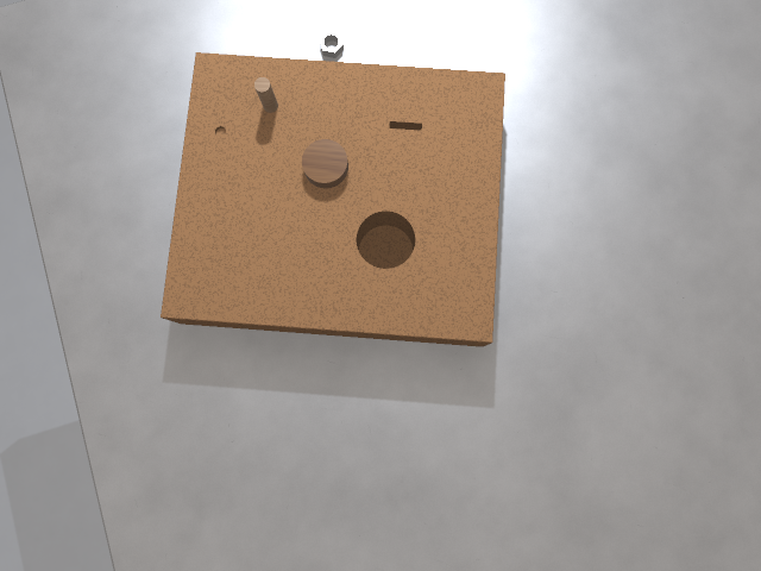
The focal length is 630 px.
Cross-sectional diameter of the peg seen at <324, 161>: 2.9 centimeters
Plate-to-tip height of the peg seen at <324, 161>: 1.1 centimeters
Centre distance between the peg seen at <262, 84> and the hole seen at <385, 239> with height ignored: 12.0 centimeters
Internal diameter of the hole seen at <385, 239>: 3.8 centimeters
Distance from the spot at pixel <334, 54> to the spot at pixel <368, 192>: 12.5 centimeters
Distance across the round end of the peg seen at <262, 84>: 1.0 centimeters
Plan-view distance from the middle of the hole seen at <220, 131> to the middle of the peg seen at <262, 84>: 3.8 centimeters
